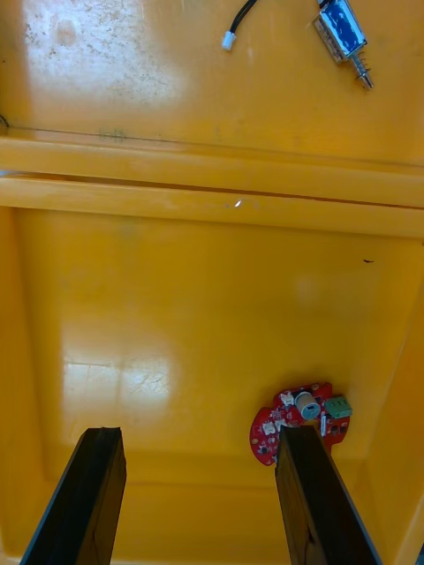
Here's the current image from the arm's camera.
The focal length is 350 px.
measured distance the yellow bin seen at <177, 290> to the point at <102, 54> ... 160 mm.
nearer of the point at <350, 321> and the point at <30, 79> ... The point at <30, 79>.
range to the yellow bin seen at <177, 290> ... 261 mm.
